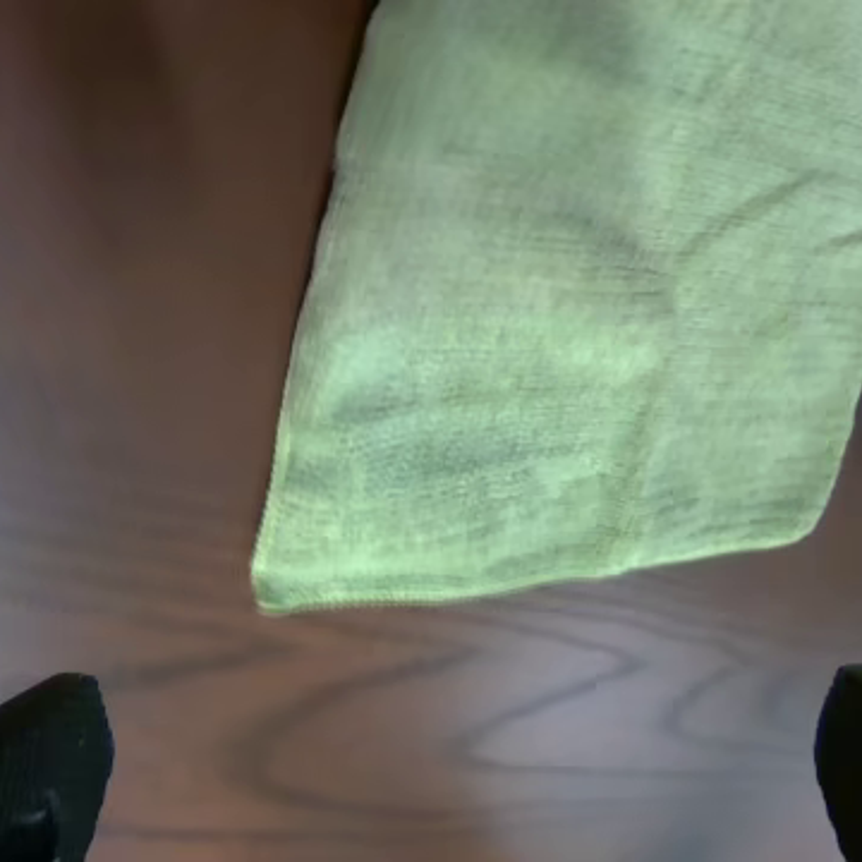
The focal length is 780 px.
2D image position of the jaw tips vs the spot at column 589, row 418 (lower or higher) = Lower.
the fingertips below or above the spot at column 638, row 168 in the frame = Below.
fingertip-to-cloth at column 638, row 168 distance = 213 millimetres.
